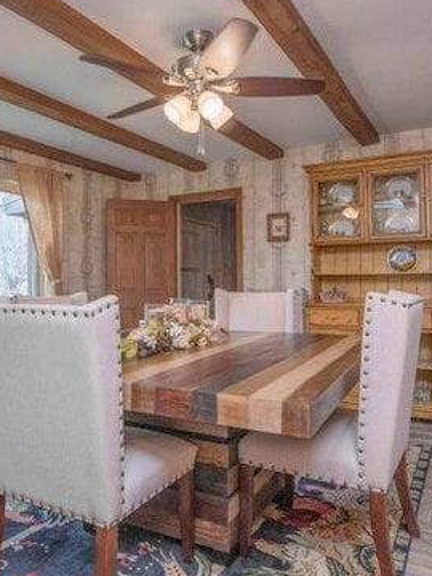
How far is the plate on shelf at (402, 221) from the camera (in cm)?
398.8
